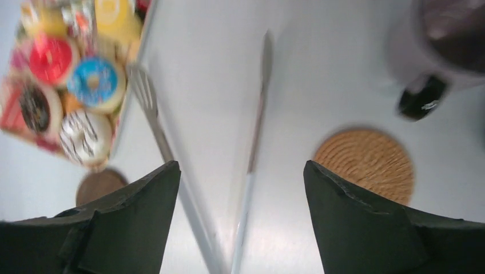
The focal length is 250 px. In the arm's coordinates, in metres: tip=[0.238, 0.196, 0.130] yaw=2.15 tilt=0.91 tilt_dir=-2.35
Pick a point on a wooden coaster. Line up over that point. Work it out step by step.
Wooden coaster: at (102, 182)
Spot straight below the gripper: (273, 151)
Error right in the image ~ -0.229 m
Error up in the image ~ -0.046 m
Image right, in the arm's axes = (cos(yaw), sin(yaw)) = (cos(2.15), sin(2.15)) = (-0.547, 0.837)
Image up, in the arm's axes = (-sin(yaw), cos(yaw)) = (-0.837, -0.547)
Move = error right * image right + error up * image up = -0.229 * (-0.547, 0.837) + (-0.046) * (-0.837, -0.547) = (0.164, -0.167) m
New position = tip + move = (0.238, 0.196) + (0.164, -0.167) = (0.402, 0.029) m
Distance to move = sqrt(0.164**2 + (-0.167)**2) = 0.234 m
Lined up to begin with (within 0.02 m)? 0.234 >= 0.02, so no
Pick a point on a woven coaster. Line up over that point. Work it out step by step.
Woven coaster: at (362, 155)
Spot straight below the gripper: (273, 151)
Error right in the image ~ 0.092 m
Error up in the image ~ -0.003 m
Image right, in the arm's axes = (cos(yaw), sin(yaw)) = (cos(2.15), sin(2.15)) = (-0.547, 0.837)
Image up, in the arm's axes = (-sin(yaw), cos(yaw)) = (-0.837, -0.547)
Move = error right * image right + error up * image up = 0.092 * (-0.547, 0.837) + (-0.003) * (-0.837, -0.547) = (-0.048, 0.079) m
New position = tip + move = (0.238, 0.196) + (-0.048, 0.079) = (0.190, 0.275) m
Distance to move = sqrt((-0.048)**2 + 0.079**2) = 0.092 m
Lined up to begin with (within 0.02 m)? 0.092 >= 0.02, so no
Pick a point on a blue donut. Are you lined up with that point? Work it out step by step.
Blue donut: at (95, 67)
Spot straight below the gripper: (273, 151)
Error right in the image ~ -0.213 m
Error up in the image ~ 0.101 m
Image right, in the arm's axes = (cos(yaw), sin(yaw)) = (cos(2.15), sin(2.15)) = (-0.547, 0.837)
Image up, in the arm's axes = (-sin(yaw), cos(yaw)) = (-0.837, -0.547)
Move = error right * image right + error up * image up = -0.213 * (-0.547, 0.837) + 0.101 * (-0.837, -0.547) = (0.032, -0.234) m
New position = tip + move = (0.238, 0.196) + (0.032, -0.234) = (0.270, -0.038) m
Distance to move = sqrt(0.032**2 + (-0.234)**2) = 0.236 m
Lined up (within 0.02 m)? 0.236 >= 0.02, so no
